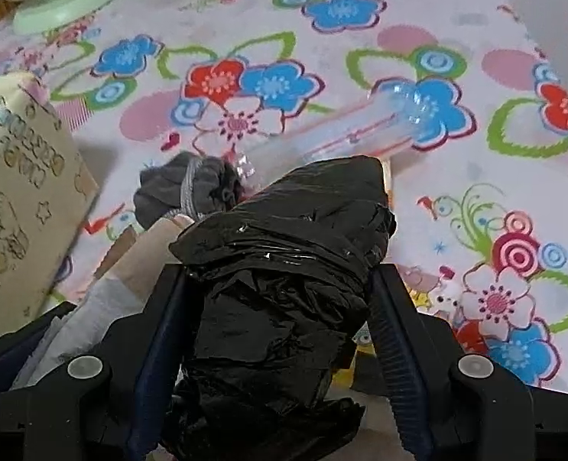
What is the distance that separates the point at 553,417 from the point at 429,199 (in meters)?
0.20

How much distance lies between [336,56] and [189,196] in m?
0.20

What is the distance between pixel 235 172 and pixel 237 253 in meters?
0.15

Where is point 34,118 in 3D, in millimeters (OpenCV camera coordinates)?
(-137, -57, 227)

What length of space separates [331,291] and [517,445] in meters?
0.05

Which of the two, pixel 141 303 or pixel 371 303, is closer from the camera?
pixel 371 303

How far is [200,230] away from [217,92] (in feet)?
0.86

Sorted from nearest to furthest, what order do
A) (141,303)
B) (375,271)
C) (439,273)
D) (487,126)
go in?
(375,271), (141,303), (439,273), (487,126)

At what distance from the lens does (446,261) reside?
0.23m

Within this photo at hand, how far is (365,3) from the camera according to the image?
43.3cm

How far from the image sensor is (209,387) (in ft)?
0.29

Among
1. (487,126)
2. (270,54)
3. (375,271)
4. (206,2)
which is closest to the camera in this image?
(375,271)

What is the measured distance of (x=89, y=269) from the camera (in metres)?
0.26

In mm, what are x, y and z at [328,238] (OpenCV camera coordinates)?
(10, 2, 111)

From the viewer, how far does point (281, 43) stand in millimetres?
397

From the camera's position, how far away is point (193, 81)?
374 mm

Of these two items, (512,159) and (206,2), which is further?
(206,2)

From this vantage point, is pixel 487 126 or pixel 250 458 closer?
pixel 250 458

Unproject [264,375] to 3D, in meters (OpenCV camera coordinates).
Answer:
(-0.004, 0.029, 0.090)

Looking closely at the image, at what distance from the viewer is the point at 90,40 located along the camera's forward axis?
468mm

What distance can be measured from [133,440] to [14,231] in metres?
0.19

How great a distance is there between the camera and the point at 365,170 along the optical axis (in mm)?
137

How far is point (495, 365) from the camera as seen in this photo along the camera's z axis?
80 mm
